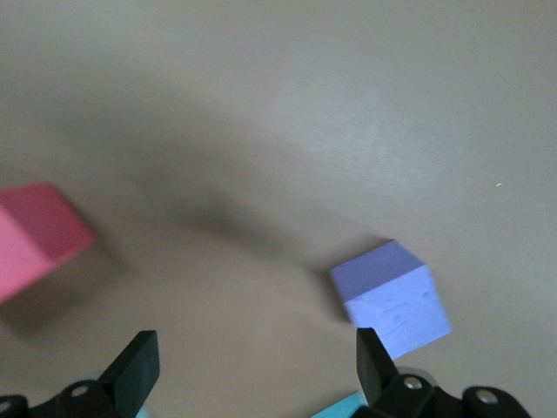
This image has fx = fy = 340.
Q1. What's the z-distance of the purple block seen at column 385, row 286 from the camera in cm? Roughly is fine.
A1. 22

Q2. How far must I push the gripper forward so the fingertips line up with the red block seen at column 43, row 232 in cm? Roughly is fine.
A2. 8

Q3. Gripper needs to go left or right to reach the purple block seen at column 385, row 286?
A3. right

Q4. Gripper-frame vertical error to the red block seen at column 43, row 232 in cm? Roughly is fine. Positive means up.
A4. 4

Q5. From the jaws, how far left or right is the red block seen at column 43, row 232 in cm? Roughly is fine. Positive means right.
A5. -16

